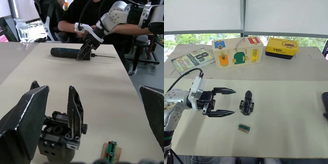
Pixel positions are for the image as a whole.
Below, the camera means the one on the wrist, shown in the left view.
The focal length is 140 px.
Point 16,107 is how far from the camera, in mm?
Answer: About 67mm
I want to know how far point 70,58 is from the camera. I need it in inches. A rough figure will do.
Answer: About 21in
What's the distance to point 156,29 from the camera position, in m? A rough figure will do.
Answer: About 0.35m
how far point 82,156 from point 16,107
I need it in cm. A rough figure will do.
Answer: About 19cm
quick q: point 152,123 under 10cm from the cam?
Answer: Yes
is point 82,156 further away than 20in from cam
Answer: No
